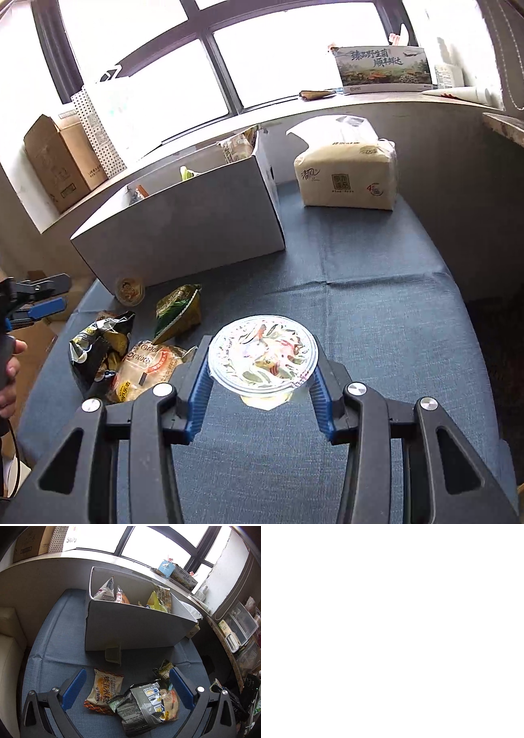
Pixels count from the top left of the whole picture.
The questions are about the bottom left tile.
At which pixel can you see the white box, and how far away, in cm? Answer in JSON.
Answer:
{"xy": [130, 632], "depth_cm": 18.6}

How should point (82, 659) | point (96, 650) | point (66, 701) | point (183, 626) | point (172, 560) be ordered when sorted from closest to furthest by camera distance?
1. point (66, 701)
2. point (82, 659)
3. point (96, 650)
4. point (183, 626)
5. point (172, 560)

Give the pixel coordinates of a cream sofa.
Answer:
(8, 656)

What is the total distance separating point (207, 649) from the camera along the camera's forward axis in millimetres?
1033

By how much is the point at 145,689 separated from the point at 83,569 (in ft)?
1.331

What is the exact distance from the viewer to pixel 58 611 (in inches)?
8.89

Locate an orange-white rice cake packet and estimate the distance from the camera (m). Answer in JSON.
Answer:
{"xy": [107, 687], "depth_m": 0.148}

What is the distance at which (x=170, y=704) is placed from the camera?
0.163m

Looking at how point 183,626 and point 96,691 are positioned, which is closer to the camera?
point 96,691

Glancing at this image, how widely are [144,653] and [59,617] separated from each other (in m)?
0.243

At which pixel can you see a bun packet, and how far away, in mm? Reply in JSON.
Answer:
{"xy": [169, 703], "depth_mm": 163}

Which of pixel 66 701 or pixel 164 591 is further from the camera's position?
pixel 164 591

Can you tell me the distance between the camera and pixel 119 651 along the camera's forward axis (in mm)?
203

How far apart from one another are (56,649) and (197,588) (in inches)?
43.67

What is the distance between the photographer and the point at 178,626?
222 millimetres

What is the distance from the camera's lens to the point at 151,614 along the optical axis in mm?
164

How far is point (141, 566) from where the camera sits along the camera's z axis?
0.607 metres

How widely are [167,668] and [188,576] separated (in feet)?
2.664

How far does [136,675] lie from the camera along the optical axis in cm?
20.5

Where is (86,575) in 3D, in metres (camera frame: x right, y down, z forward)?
(-0.158, -0.238, 0.296)

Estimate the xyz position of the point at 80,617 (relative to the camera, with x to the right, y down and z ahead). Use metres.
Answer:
(-0.131, -0.059, 0.245)

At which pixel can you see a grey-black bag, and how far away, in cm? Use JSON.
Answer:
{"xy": [140, 705], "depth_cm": 11.8}

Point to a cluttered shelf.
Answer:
[236,632]
